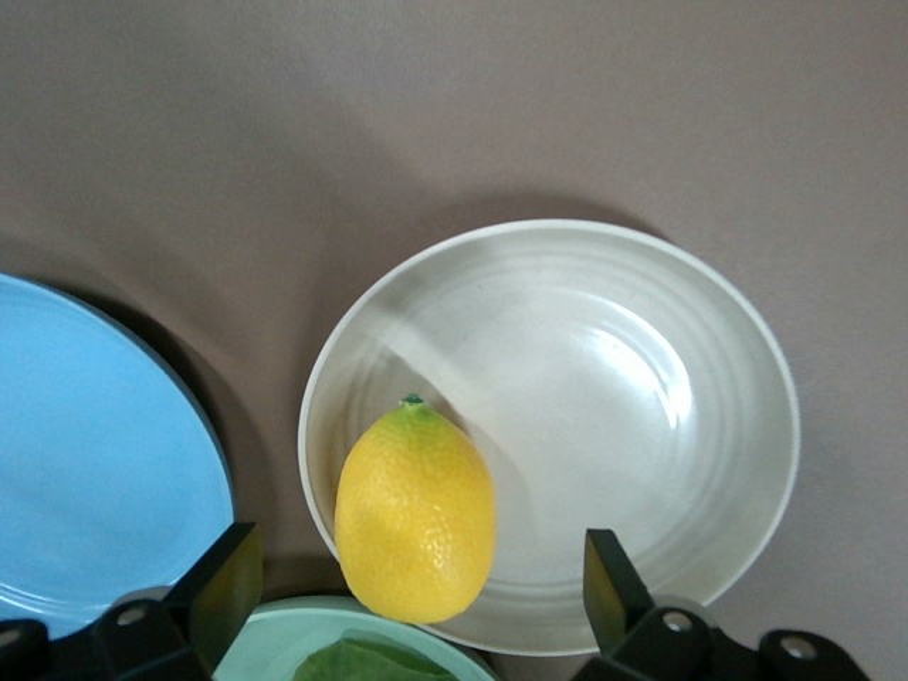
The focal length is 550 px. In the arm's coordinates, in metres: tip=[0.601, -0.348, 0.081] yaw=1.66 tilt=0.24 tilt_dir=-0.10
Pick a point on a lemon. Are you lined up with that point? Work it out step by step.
Lemon: pixel (414, 512)
Spot straight below the gripper: (432, 498)
Gap right in the image ~ -0.006 m
Gap up in the image ~ -0.003 m
Image right, in the arm's axes = (cos(yaw), sin(yaw)) = (cos(1.66), sin(1.66)) = (-0.089, 0.996)
Image up, in the arm's axes = (-sin(yaw), cos(yaw)) = (-0.996, -0.089)
Move = gap right * image right + gap up * image up = -0.006 * (-0.089, 0.996) + (-0.003) * (-0.996, -0.089) = (0.004, -0.006) m
New position = tip + move = (0.601, -0.348) + (0.004, -0.006) = (0.605, -0.354) m
Distance to move = sqrt(0.004**2 + (-0.006)**2) = 0.007 m
Lined up (within 0.02 m)? 0.007 < 0.02, so yes
